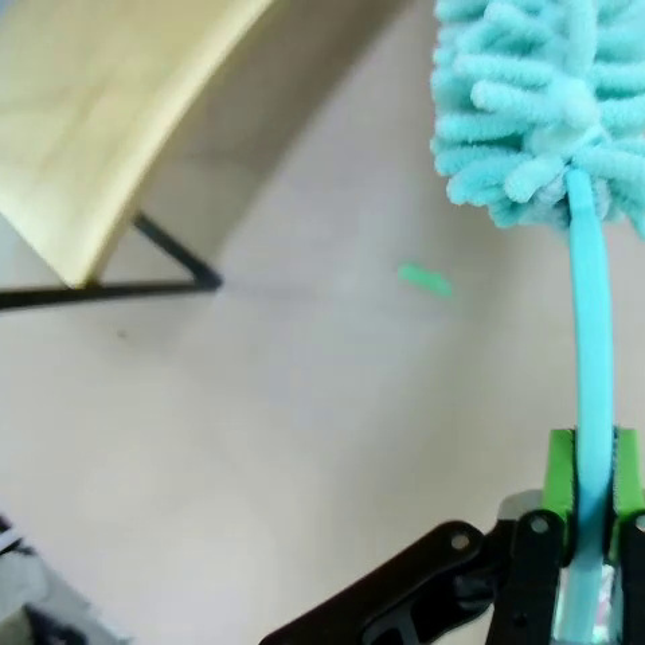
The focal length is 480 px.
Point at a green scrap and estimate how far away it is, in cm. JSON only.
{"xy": [432, 281], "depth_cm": 32.9}
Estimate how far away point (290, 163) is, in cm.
32.0
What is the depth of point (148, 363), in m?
0.319
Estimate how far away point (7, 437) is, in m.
0.311
